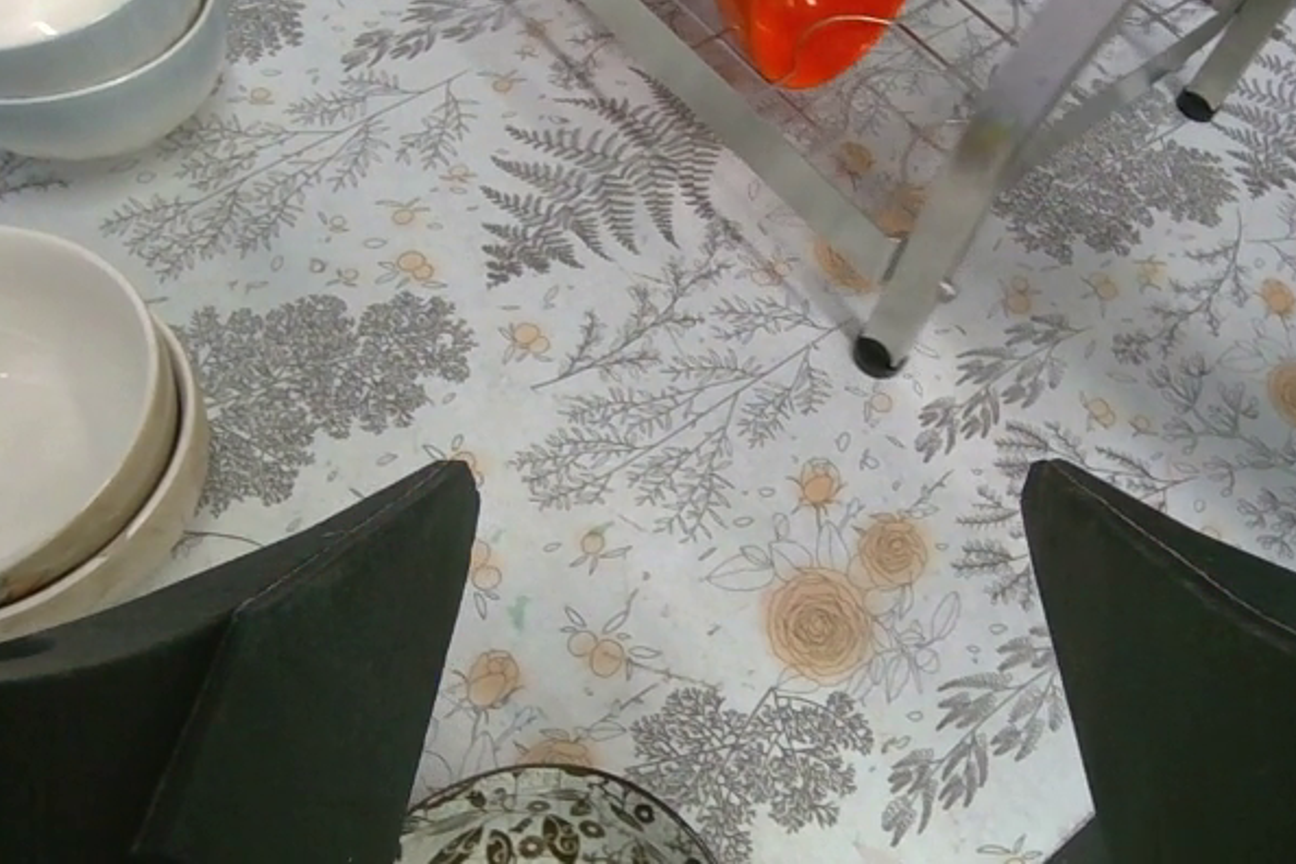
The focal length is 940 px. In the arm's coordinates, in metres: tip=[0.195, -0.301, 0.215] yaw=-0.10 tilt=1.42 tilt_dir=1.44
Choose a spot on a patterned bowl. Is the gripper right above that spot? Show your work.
Patterned bowl: at (531, 814)
Spot straight below the gripper: (658, 709)
Error right in the image ~ -0.037 m
Error up in the image ~ -0.038 m
Image right, in the arm's axes = (cos(yaw), sin(yaw)) = (cos(-0.10), sin(-0.10)) = (0.995, -0.100)
Image up, in the arm's axes = (-sin(yaw), cos(yaw)) = (0.100, 0.995)
Move = error right * image right + error up * image up = -0.037 * (0.995, -0.100) + (-0.038) * (0.100, 0.995) = (-0.041, -0.034) m
New position = tip + move = (0.195, -0.301) + (-0.041, -0.034) = (0.154, -0.335) m
Length of the move = sqrt((-0.041)**2 + (-0.034)**2) = 0.053 m
Lined up (within 0.02 m)? 0.053 >= 0.02, so no
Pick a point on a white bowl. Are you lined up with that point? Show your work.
White bowl: at (5, 367)
Spot straight below the gripper: (658, 709)
Error right in the image ~ -0.217 m
Error up in the image ~ 0.086 m
Image right, in the arm's axes = (cos(yaw), sin(yaw)) = (cos(-0.10), sin(-0.10)) = (0.995, -0.100)
Image up, in the arm's axes = (-sin(yaw), cos(yaw)) = (0.100, 0.995)
Move = error right * image right + error up * image up = -0.217 * (0.995, -0.100) + 0.086 * (0.100, 0.995) = (-0.207, 0.107) m
New position = tip + move = (0.195, -0.301) + (-0.207, 0.107) = (-0.012, -0.194) m
Length of the move = sqrt((-0.207)**2 + 0.107**2) = 0.233 m
Lined up (within 0.02 m)? 0.233 >= 0.02, so no
